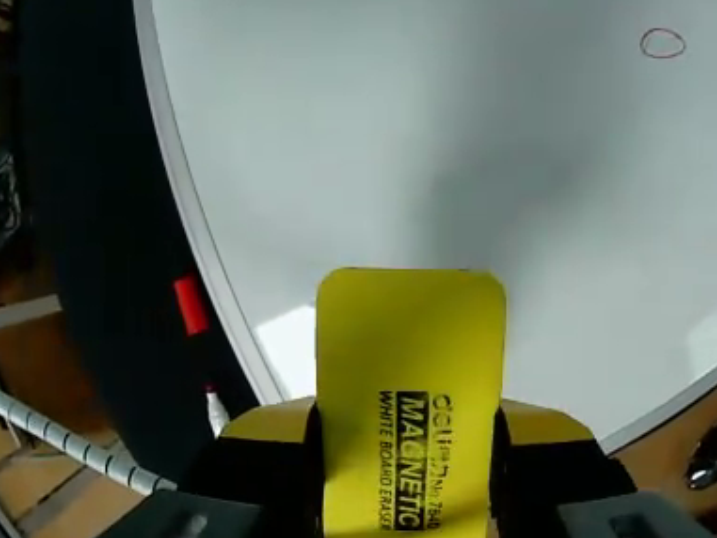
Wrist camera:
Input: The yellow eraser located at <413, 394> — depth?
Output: ~3.7 inches
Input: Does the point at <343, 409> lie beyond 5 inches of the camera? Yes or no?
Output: No
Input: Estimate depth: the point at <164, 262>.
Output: ~10.2 inches
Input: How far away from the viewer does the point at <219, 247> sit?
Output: ~9.8 inches
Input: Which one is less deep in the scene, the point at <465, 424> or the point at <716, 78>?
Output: The point at <465, 424>
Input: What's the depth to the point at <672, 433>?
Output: ~9.2 inches
